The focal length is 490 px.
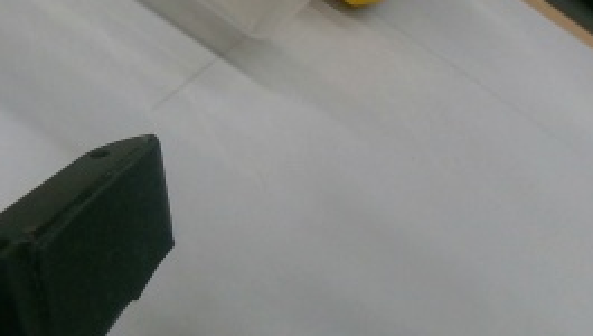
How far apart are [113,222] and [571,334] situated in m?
0.168

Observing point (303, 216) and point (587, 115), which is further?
point (587, 115)

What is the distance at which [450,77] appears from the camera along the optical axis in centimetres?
24.0

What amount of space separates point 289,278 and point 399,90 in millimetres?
109

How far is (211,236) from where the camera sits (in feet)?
0.476

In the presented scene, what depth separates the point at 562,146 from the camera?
0.241 meters

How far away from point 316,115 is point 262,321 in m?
0.083

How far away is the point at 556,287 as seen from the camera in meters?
0.180

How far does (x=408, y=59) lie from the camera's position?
23.5 centimetres

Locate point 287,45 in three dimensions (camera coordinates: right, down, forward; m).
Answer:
(-0.003, -0.052, 0.207)

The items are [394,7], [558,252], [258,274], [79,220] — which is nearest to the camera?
[79,220]

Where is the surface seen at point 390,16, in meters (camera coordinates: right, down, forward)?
(0.051, -0.081, 0.254)

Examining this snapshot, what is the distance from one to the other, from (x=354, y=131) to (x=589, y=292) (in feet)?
0.379

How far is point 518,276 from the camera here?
0.177 metres

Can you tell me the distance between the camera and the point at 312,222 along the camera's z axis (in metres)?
0.159

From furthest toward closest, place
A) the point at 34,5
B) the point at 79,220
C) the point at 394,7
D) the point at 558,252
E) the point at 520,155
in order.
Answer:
the point at 394,7, the point at 520,155, the point at 558,252, the point at 34,5, the point at 79,220

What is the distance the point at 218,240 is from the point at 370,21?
0.149 m

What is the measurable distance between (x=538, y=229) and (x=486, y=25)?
0.155m

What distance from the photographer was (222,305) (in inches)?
5.29

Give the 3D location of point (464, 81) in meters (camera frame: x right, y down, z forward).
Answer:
(0.088, -0.045, 0.243)

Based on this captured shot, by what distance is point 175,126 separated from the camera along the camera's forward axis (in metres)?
0.163

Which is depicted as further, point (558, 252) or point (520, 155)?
point (520, 155)

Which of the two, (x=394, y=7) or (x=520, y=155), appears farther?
(x=394, y=7)
